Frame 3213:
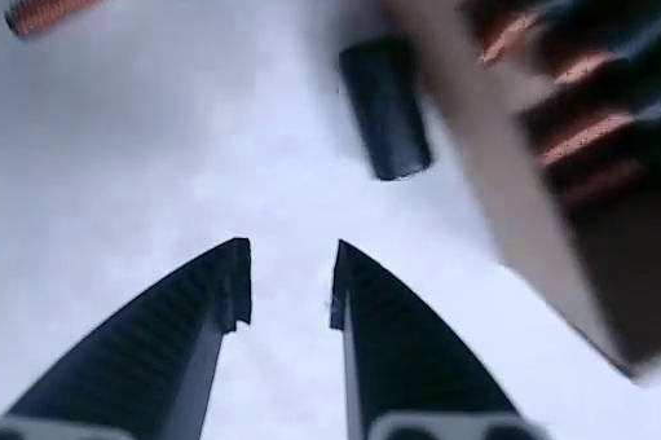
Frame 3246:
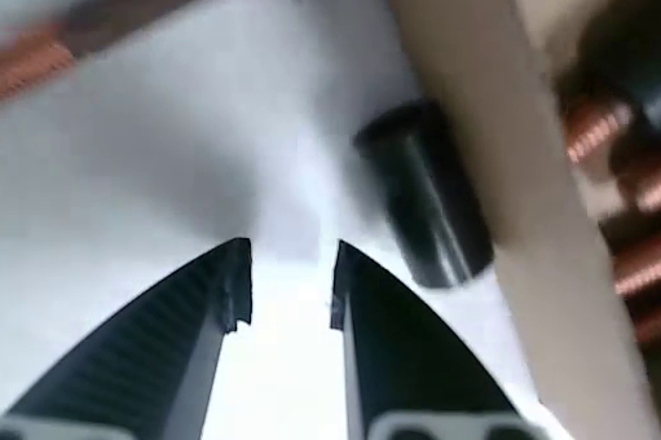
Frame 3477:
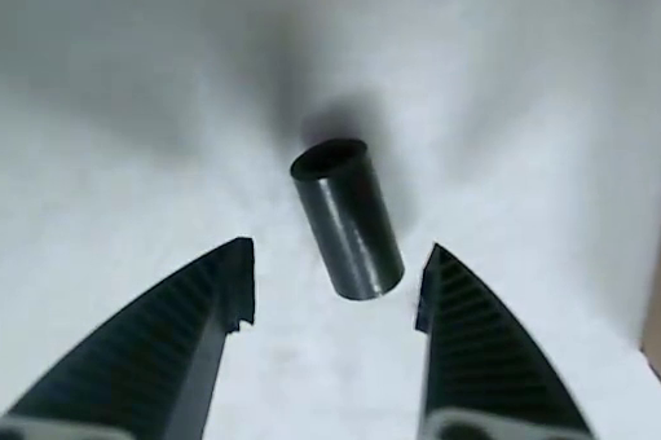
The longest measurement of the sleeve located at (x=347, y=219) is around 1.5 inches.
